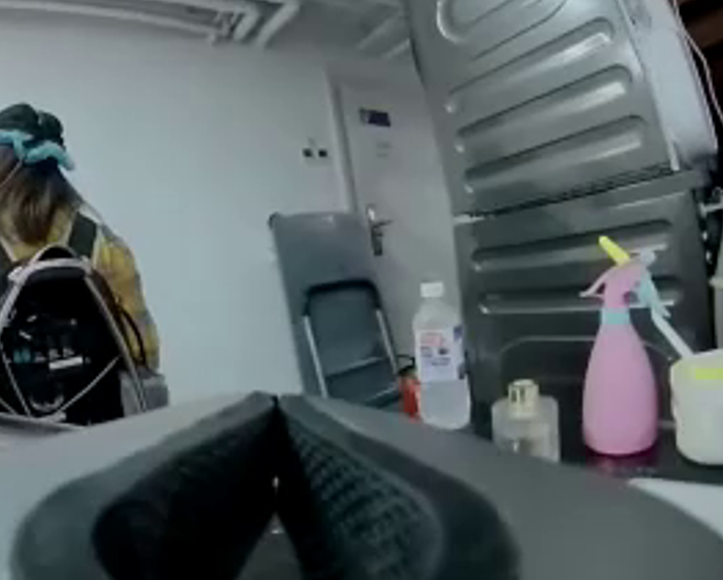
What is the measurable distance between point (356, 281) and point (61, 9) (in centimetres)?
217.1

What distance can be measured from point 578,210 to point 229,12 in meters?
2.119

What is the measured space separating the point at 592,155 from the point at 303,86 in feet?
7.254

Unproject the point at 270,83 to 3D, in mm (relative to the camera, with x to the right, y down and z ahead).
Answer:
(-544, -1275, 2318)

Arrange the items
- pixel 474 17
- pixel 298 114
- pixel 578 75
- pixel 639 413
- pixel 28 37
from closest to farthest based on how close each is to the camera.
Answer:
pixel 639 413, pixel 578 75, pixel 474 17, pixel 28 37, pixel 298 114

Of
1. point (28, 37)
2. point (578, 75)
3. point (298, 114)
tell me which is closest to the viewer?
point (578, 75)

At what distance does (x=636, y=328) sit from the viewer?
0.485m

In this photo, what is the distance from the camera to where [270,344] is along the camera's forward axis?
7.403 feet

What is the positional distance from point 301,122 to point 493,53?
73.20 inches

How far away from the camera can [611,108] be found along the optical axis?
2.187 ft

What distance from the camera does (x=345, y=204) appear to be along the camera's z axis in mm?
2610

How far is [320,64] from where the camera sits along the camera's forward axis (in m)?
2.570

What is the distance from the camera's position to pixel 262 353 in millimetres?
2223

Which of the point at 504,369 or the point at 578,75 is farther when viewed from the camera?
the point at 504,369

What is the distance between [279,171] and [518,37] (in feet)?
5.872

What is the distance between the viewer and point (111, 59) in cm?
170.5

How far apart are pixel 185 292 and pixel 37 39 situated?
61.69 inches

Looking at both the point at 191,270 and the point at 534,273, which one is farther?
the point at 191,270

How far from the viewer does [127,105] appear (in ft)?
5.823

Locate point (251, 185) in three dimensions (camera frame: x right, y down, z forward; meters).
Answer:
(-0.612, -0.577, 2.217)

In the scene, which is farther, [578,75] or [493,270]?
[493,270]

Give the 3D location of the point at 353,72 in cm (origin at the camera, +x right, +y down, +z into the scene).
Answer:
(-2.1, -155.8, 274.0)

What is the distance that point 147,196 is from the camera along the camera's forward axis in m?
1.849
